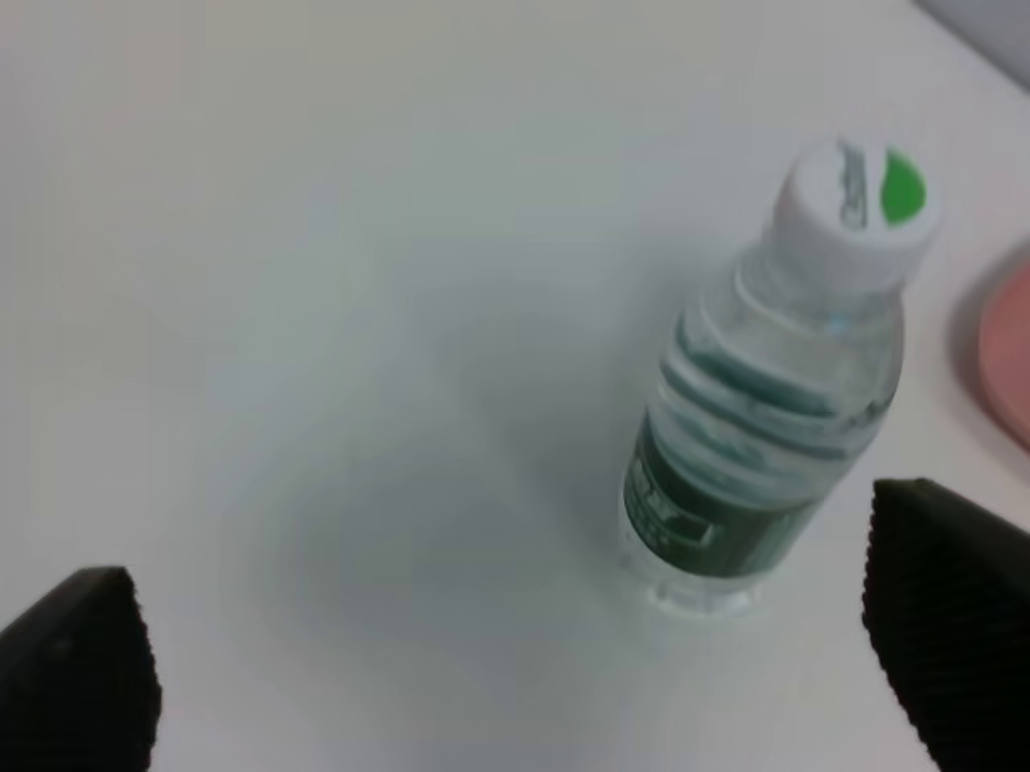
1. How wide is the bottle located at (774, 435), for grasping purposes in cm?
5.6 centimetres wide.
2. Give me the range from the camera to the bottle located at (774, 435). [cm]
The camera is 24.0 centimetres from the bottle located at (774, 435).
